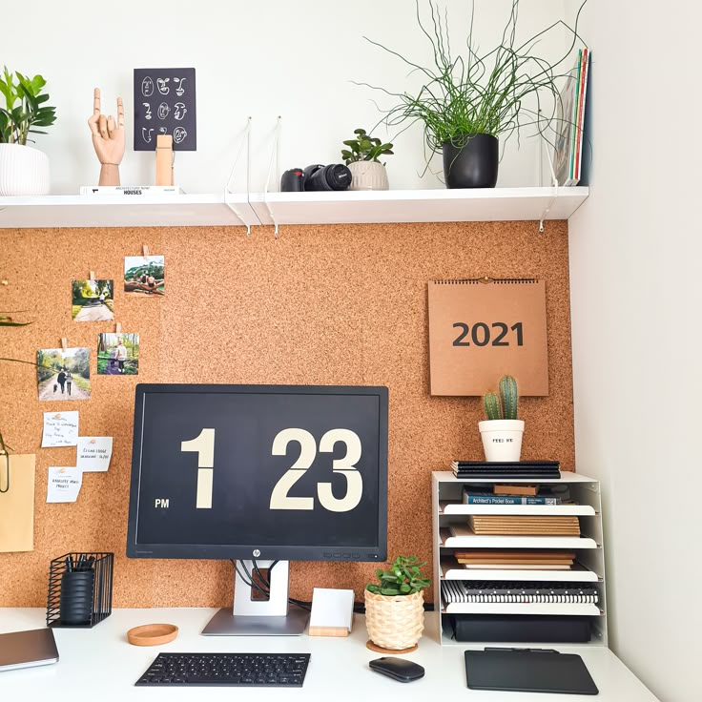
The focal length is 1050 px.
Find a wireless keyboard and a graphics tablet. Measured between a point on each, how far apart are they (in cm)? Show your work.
Wireless keyboard: at (228, 669), depth ≈ 194.4 cm
Graphics tablet: at (527, 671), depth ≈ 193.2 cm
Offset across the image ≈ 55.2 cm
Depth offset = 194.4 − 193.2 = 1.2 cm
Distance = √(offset across the image² + depth offset²) = √(55.2² + 1.2²) = 55.2 cm
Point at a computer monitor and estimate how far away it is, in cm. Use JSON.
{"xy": [258, 482], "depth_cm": 224.7}
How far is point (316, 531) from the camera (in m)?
2.22
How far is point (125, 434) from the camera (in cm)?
243.7
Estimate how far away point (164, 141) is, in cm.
239.4
